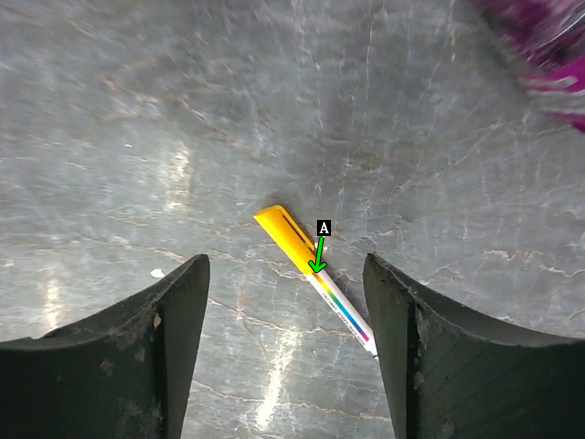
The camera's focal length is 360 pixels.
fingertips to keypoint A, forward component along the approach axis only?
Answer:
0.9 inches
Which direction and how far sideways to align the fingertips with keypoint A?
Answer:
0.6 inches right
